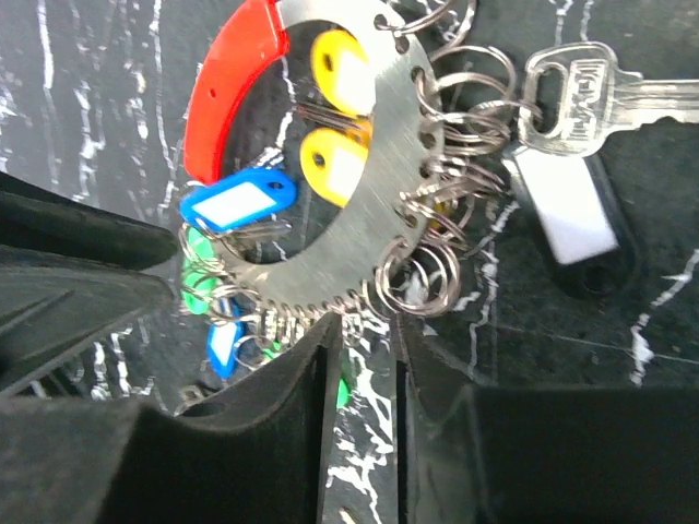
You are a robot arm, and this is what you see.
To bring the key seen at (613, 100) and the gripper together by moving only the key seen at (613, 100), which way should it go in the camera view: right or left?
Answer:
left
In a left-to-right mirrored copy of this picture, which half holds the key seen at (613, 100): left or right?
Answer:
left
On a round trip from its current spot to the blue tag seen at (252, 193) and back, does the gripper's outbound leg head left in the camera view?
Answer:
yes
For an observer way out past the blue tag seen at (252, 193) and the key seen at (613, 100), facing the camera, which would be the foreground object, the blue tag seen at (252, 193) or the key seen at (613, 100)?
Answer:
the blue tag
